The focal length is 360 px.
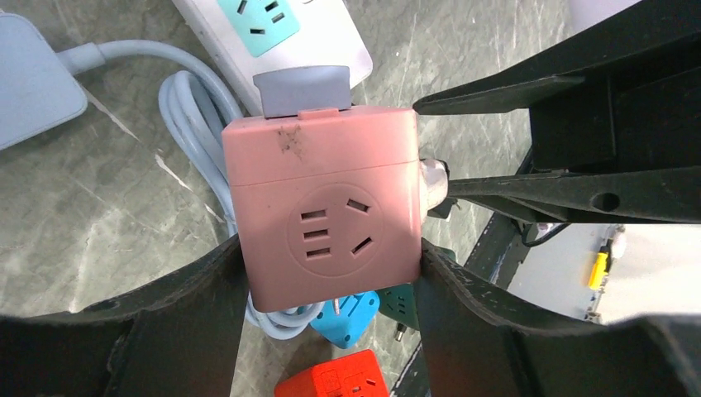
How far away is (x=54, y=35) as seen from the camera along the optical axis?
0.170 metres

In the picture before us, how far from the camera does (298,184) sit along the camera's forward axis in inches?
4.06

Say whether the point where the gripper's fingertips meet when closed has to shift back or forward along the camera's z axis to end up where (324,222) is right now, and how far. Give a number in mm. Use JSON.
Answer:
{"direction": "back", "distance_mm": 42}

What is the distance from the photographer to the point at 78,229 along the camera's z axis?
0.184 metres

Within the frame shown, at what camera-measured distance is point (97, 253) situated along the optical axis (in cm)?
19.0

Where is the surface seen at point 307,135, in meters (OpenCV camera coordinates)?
(-0.012, -0.018, 0.100)

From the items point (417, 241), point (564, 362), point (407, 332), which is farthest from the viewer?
point (407, 332)

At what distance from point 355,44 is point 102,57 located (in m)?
0.140

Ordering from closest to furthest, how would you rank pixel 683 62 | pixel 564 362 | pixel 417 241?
pixel 564 362 → pixel 417 241 → pixel 683 62

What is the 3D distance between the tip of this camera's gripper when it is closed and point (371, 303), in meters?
0.175

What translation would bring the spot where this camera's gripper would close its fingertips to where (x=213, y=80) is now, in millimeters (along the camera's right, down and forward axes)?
(-67, -82, 42)

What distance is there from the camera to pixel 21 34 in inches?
5.71

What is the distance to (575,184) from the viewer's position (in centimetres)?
15.5

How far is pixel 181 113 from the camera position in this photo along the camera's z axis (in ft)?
0.586

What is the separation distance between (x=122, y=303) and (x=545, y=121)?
0.687 ft

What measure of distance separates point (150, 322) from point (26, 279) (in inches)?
6.26

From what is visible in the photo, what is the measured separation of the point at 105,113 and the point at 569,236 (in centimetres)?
72.8

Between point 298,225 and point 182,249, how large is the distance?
0.144 metres

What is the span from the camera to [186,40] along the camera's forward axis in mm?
207

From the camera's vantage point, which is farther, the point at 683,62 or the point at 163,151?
the point at 163,151

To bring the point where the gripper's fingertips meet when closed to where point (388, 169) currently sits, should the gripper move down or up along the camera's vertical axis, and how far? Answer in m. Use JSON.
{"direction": "up", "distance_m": 0.027}

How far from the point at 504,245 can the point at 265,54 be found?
1.367 feet

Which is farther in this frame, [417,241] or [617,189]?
[617,189]

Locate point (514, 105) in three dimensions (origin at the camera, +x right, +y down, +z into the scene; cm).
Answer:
(8.9, -5.1, 19.1)

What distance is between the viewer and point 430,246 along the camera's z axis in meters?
0.128

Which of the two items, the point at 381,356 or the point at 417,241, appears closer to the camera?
the point at 417,241

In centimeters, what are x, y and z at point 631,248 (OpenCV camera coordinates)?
(72.7, 12.3, 90.8)
